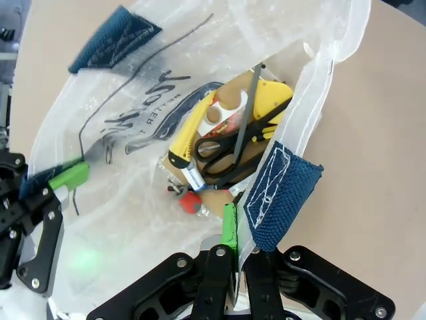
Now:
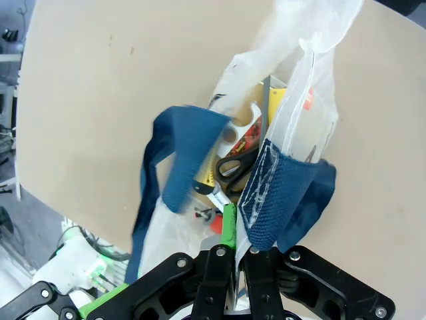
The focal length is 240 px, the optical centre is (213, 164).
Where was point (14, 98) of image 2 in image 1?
[9, 96]
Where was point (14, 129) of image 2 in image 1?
[8, 128]
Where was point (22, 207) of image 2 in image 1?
hidden
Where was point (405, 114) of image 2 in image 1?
[387, 95]
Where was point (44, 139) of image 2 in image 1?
[36, 128]
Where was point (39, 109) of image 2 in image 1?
[33, 98]
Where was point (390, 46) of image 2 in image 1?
[369, 30]
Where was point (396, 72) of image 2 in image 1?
[376, 54]
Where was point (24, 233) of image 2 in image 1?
hidden
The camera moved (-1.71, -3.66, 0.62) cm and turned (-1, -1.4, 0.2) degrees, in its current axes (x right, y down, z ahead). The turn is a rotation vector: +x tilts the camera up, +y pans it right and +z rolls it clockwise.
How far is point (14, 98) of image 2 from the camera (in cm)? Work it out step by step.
Match in image 1: (9, 96)
Lens distortion: too large to triangulate
Estimated depth ≈ 164.9 cm
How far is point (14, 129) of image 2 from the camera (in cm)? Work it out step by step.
Match in image 1: (8, 128)
Lens distortion: too large to triangulate
Estimated depth ≈ 171.3 cm
